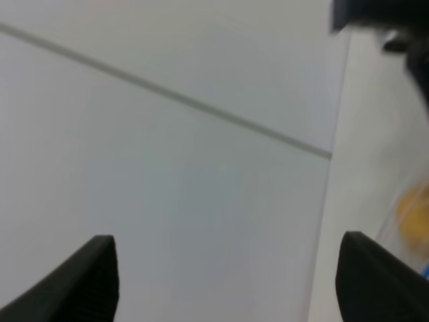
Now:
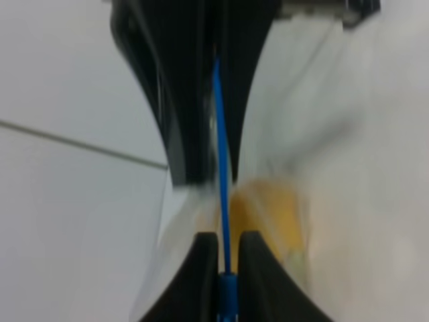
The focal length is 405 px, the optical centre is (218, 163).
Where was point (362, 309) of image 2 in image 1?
out of view
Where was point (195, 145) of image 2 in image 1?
out of view
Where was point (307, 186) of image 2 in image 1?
out of view
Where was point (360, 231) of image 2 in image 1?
out of view
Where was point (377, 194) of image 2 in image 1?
out of view
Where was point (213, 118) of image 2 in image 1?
out of view
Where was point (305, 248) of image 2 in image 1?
out of view
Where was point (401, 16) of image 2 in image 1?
out of view
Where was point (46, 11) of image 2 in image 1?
[239, 18]
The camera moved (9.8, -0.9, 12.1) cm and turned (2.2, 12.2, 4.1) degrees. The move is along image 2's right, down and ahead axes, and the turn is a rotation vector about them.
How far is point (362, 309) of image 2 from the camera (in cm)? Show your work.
Same point in image 1: out of view, so can't triangulate
Depth ≈ 25.1 cm
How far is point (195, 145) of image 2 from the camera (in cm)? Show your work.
Same point in image 1: out of view, so can't triangulate
Depth ≈ 14.6 cm
